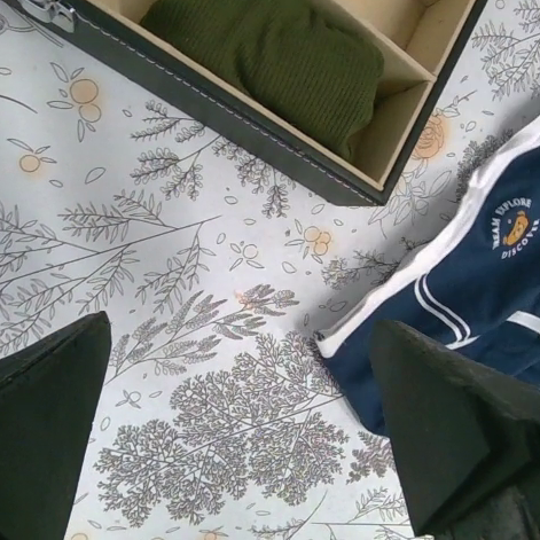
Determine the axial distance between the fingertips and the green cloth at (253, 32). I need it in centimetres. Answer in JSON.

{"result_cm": 11.7}

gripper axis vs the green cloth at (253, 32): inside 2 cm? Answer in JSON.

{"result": false}

